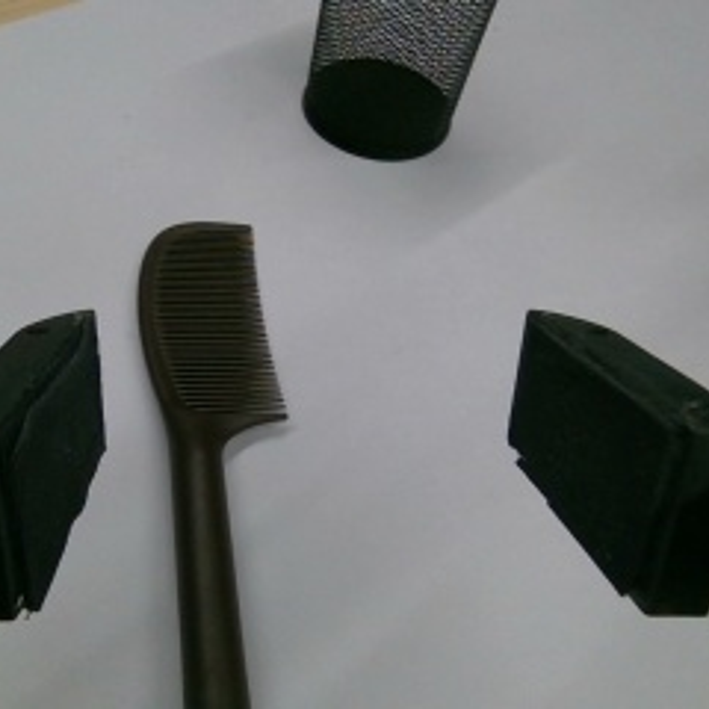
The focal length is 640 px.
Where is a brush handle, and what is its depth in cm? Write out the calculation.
Location: (214, 666)
Edge pixels: (178, 575), (230, 569)
Apparent size = √((230 - 178)² + (575 - 569)²) = 52 px
Real size ≈ 1.6 cm
Depth = focal length × real size / apparent size = 640 × 1.6 / 52 = 19.7 cm
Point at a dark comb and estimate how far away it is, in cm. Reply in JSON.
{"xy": [202, 320], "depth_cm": 26.5}
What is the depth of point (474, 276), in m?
0.299
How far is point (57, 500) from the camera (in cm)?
8.5
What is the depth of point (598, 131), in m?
0.370
